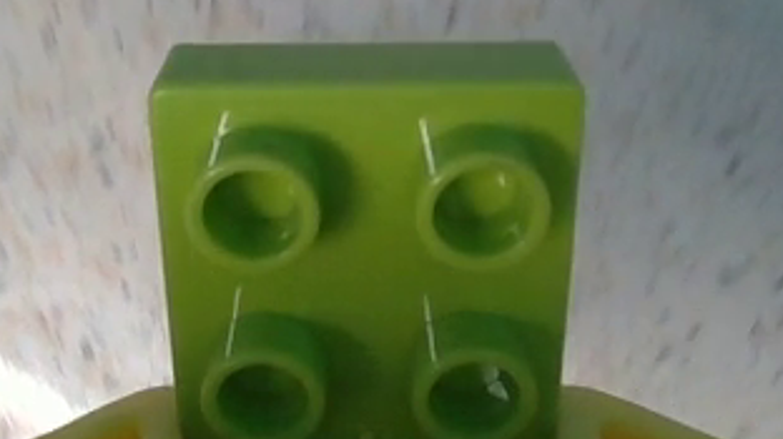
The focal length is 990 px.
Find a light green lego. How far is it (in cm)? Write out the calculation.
Position in the image: (367, 201)
Endpoints: (174, 357), (560, 357)
Size in pixels = 560 - 174 = 386 px
Real size ≈ 3.1 cm
Depth = focal length · real size / size in pixels = 990 · 3.1 / 386 = 8.0 cm
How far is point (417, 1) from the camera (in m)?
0.18
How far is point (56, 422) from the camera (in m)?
0.18
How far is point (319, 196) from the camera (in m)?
0.07
